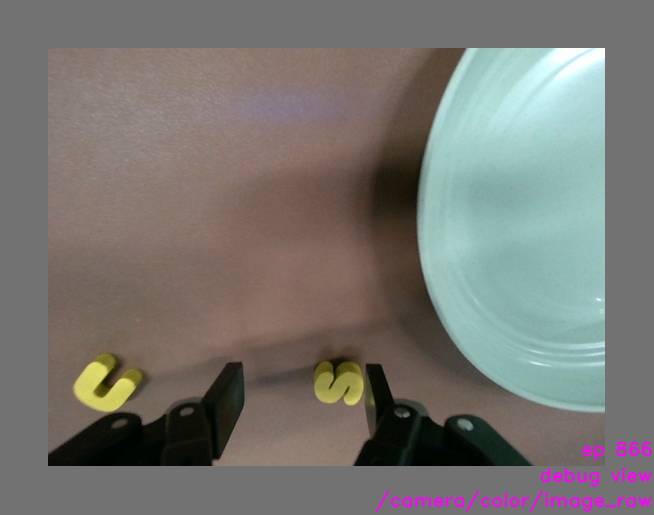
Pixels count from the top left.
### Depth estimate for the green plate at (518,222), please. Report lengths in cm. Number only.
14.9

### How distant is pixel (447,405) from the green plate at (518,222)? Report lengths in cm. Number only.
10.3

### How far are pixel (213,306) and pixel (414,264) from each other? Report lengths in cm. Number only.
9.5

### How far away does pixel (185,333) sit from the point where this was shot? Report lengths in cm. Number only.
16.0

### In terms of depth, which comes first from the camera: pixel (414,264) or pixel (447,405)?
pixel (414,264)

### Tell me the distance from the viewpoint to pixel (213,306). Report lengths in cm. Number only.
15.7

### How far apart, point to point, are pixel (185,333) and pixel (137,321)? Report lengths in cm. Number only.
2.2

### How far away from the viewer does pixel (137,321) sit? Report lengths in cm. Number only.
15.6

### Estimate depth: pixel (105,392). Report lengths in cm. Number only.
16.3

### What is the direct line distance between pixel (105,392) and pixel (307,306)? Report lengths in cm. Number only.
10.8

